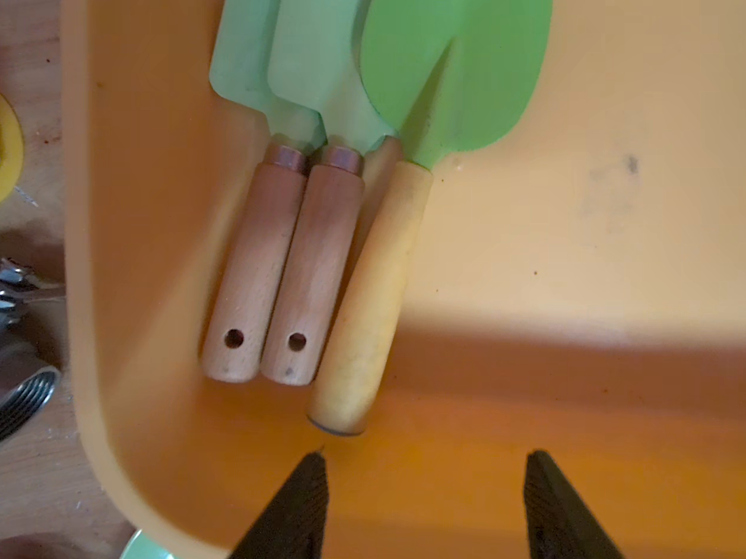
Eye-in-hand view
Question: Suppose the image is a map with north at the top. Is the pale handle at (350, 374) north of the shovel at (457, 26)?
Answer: No

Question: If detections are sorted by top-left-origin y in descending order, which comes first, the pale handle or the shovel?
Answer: The pale handle

